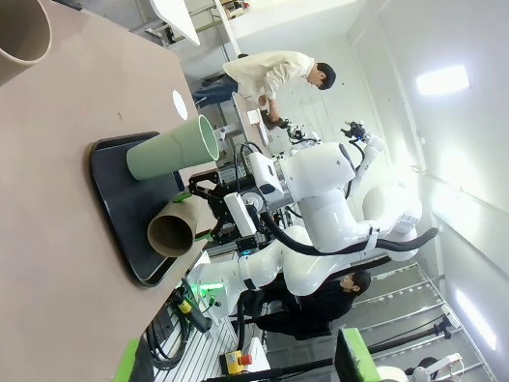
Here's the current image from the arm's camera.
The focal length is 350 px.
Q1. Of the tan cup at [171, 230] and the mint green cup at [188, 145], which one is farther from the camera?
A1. The tan cup is more distant.

